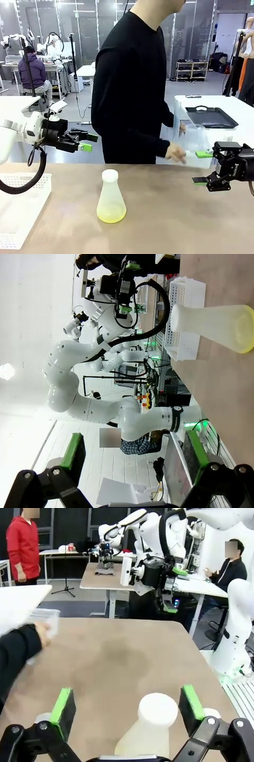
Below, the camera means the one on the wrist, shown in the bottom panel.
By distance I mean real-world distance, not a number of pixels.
- line length the spot at pixel (152, 565) to the spot at pixel (166, 531): 0.146 m.
- distance camera to the flask at pixel (151, 724): 0.216 m.
- the spot at pixel (224, 539) distance from lens: 3.259 m.
- which farther the spot at pixel (166, 531) vs the spot at pixel (128, 652): The spot at pixel (128, 652).
- greater camera distance (the spot at pixel (120, 688), the spot at pixel (252, 669)): The spot at pixel (252, 669).
